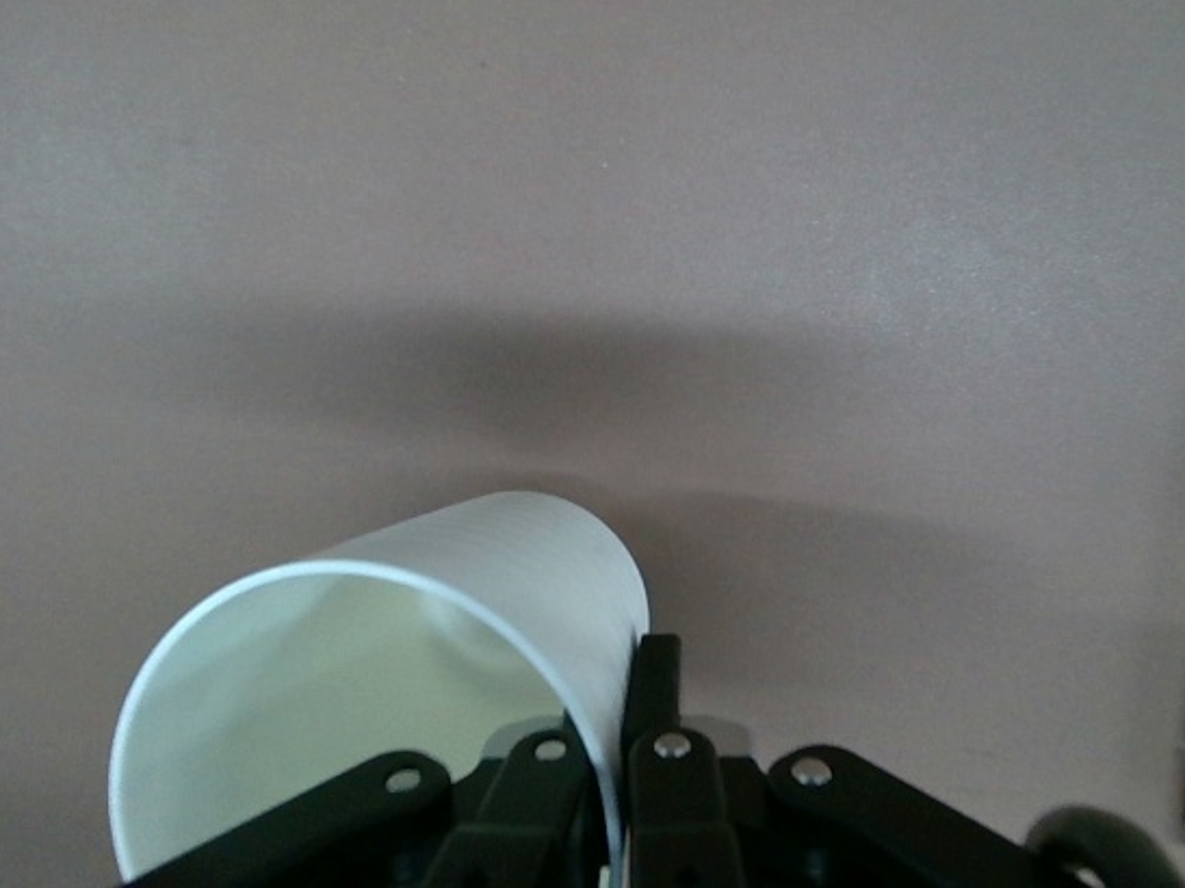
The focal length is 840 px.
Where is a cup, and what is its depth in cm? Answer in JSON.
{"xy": [423, 616], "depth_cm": 19.8}
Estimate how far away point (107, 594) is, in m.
0.239
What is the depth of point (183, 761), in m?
0.130
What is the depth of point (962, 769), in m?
0.224
